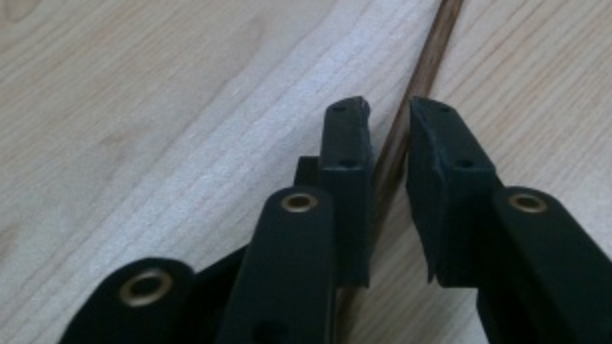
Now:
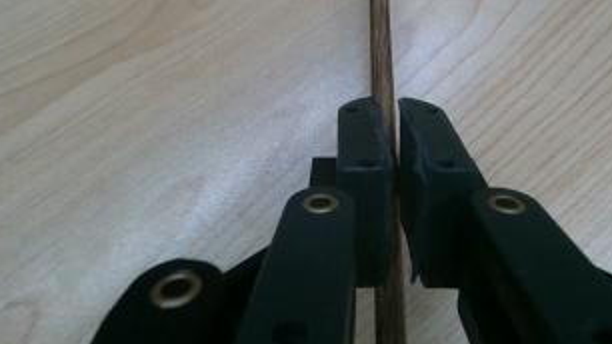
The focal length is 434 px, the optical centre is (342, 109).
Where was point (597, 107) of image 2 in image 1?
[474, 97]
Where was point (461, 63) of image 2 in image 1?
[319, 58]
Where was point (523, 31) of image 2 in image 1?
[392, 13]
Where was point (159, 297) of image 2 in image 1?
on the gripper
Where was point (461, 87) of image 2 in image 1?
[318, 88]
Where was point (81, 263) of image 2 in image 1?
out of view
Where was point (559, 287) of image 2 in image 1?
on the gripper
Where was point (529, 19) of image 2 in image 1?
out of view
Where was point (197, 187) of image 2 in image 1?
[7, 238]
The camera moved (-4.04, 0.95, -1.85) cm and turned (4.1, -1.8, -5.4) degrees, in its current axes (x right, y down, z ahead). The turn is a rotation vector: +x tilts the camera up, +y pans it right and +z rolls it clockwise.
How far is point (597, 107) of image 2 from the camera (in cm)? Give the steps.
In image 1: (474, 97)
Lens distortion: small
Without the rotation = (474, 97) rotated by (-4.1, 1.8, 5.4) degrees = (488, 141)
Disparity in x = 488 − 597 = -109 px
Pixels from centre = 488 − 342 = 146 px
Depth = (focal length × move right − pixels from centre × move ahead) / disparity = (434 × (-4.04) − 146 × (-1.85)) / (-109) = (-1753.36 − (-270.1)) / (-109) = -1483.26 / (-109) = 13.6 cm
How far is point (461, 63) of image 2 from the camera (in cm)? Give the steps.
In image 1: (319, 58)
Lens distortion: small
Without the rotation = (319, 58) rotated by (-4.1, 1.8, 5.4) degrees = (336, 88)
Disparity in x = 336 − 461 = -125 px
Pixels from centre = 336 − 342 = -6 px
Depth = (focal length × move right − pixels from centre × move ahead) / disparity = (434 × (-4.04) − (-6) × (-1.85)) / (-125) = (-1753.36 − 11.1) / (-125) = -1764.46 / (-125) = 14.1 cm
